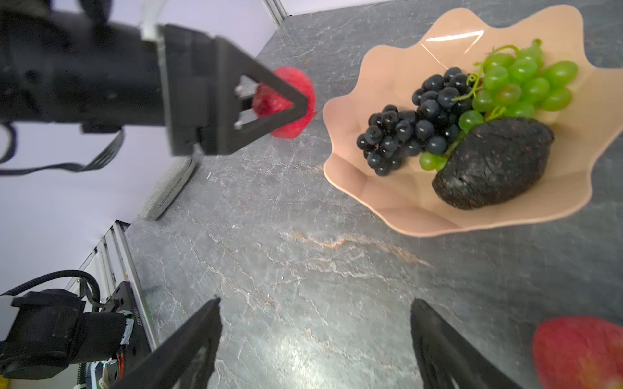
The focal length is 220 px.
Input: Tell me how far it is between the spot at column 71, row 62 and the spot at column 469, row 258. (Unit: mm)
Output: approximately 310 millimeters
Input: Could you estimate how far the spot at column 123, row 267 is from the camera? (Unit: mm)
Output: approximately 473 millimeters
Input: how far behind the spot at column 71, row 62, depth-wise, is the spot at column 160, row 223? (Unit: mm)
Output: approximately 372 millimeters
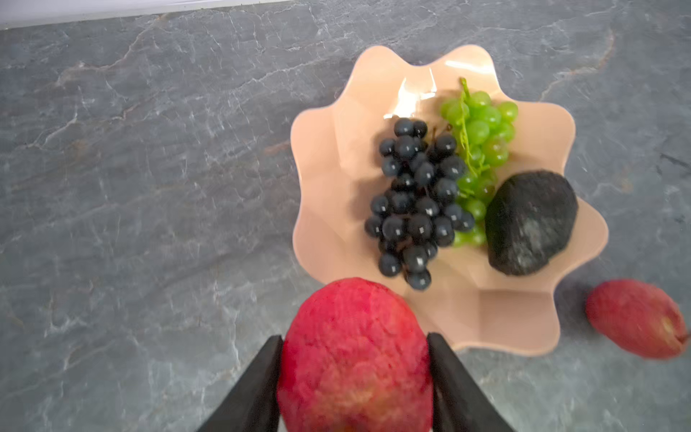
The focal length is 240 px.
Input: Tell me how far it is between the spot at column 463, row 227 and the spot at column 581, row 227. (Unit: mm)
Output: approximately 96 millimeters
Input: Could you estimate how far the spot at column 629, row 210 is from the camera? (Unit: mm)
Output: approximately 273 millimeters
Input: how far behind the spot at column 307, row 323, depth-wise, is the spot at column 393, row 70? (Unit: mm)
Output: approximately 146 millimeters
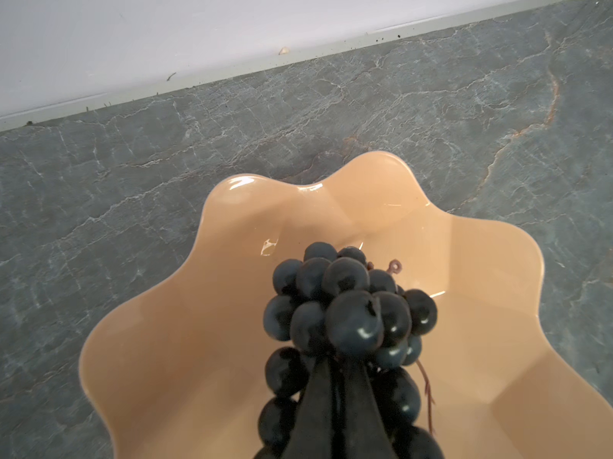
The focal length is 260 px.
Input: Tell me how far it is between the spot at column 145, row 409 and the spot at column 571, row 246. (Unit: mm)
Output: approximately 330 millimeters
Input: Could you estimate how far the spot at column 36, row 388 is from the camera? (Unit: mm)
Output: approximately 189 millimeters
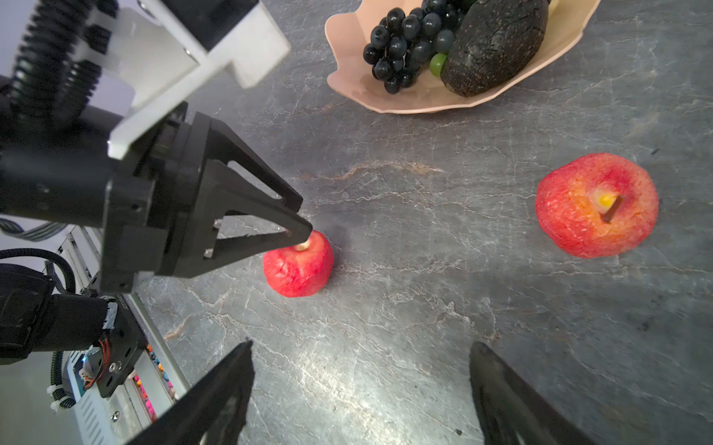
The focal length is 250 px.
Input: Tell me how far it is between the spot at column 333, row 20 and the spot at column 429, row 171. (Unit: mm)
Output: approximately 199 millimeters
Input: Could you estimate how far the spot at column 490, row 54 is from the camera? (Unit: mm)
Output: approximately 180 millimeters
